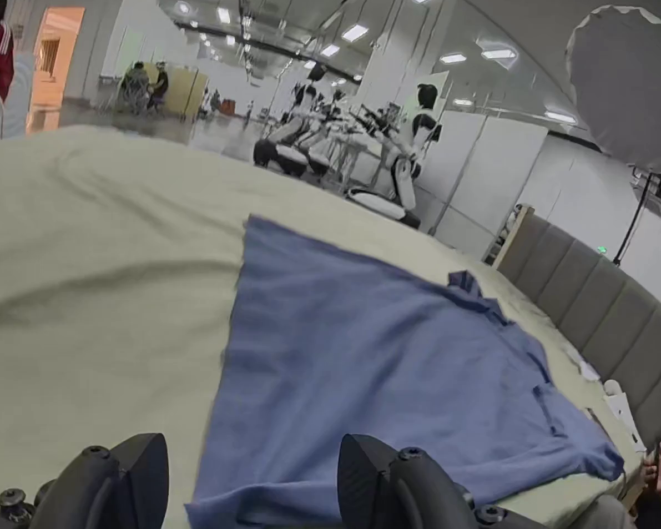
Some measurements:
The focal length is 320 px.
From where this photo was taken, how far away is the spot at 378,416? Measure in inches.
9.2
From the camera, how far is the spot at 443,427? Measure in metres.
0.252
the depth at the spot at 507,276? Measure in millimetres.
1424
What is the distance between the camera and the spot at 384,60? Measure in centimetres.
557.3
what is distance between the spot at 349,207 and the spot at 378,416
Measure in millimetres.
902
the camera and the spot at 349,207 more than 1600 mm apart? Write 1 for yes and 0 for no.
0
